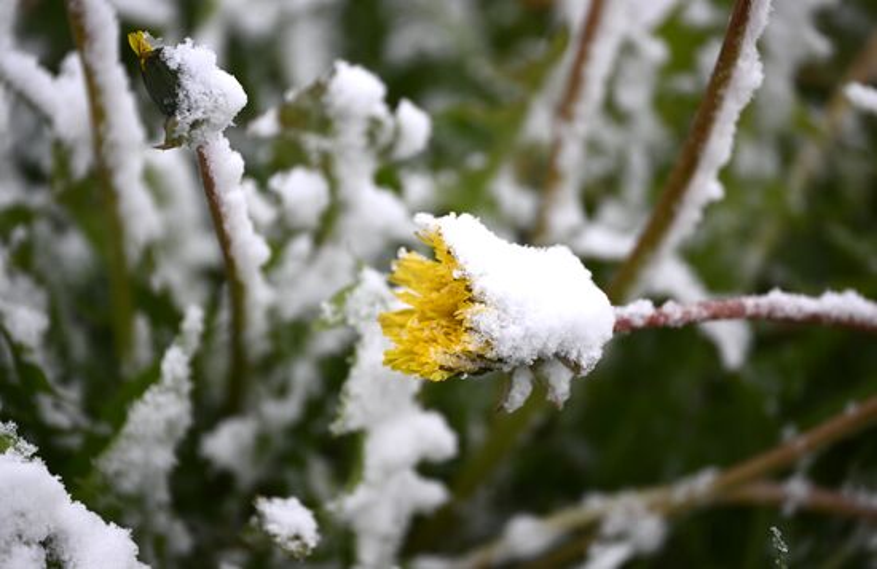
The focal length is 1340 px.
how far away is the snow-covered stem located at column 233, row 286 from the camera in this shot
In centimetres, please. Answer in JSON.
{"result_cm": 26.6}
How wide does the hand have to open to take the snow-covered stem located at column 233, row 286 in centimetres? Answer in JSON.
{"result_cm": 0.3}
